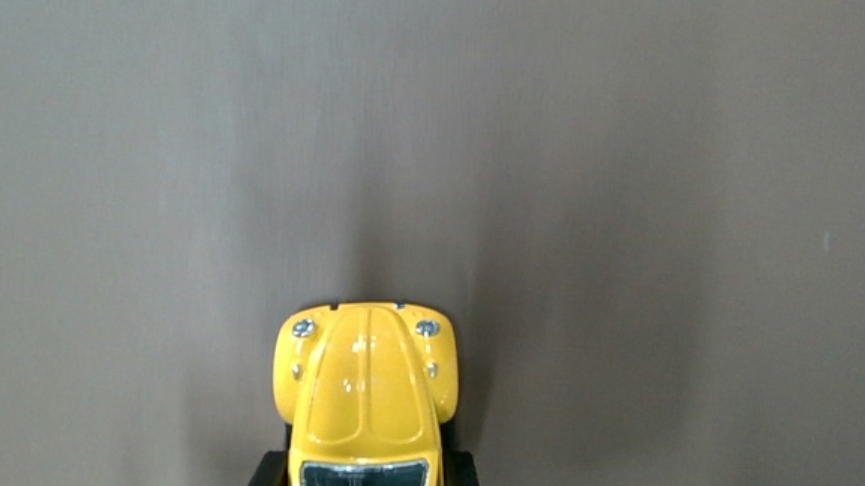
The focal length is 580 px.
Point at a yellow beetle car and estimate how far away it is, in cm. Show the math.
Position in the image: (363, 372)
Edges: (288, 459), (441, 459)
Apparent size = 441 - 288 = 153 px
Actual size ≈ 3.5 cm
Depth = focal length × actual size / apparent size = 580 × 3.5 / 153 = 13.3 cm
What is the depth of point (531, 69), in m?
0.155
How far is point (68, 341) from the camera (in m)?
0.160
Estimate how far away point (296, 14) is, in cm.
15.2
